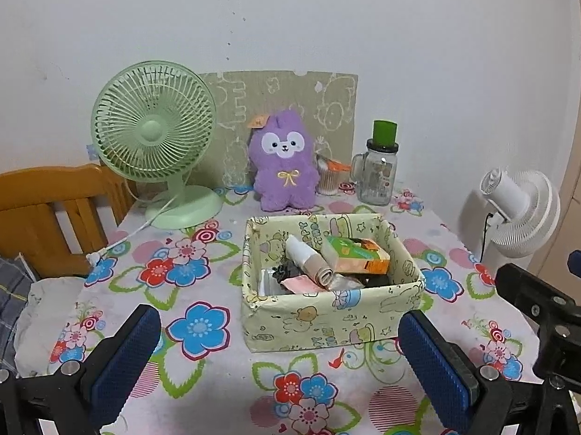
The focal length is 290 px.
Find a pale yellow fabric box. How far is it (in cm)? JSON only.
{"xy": [328, 317], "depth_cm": 28.0}
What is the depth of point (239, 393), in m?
0.272
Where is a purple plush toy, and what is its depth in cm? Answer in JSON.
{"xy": [284, 168], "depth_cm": 58.1}
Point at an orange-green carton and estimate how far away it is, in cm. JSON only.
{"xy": [356, 256], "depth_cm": 31.6}
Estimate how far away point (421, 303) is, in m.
0.374
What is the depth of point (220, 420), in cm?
24.3
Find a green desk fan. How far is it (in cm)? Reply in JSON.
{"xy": [156, 133], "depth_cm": 40.6}
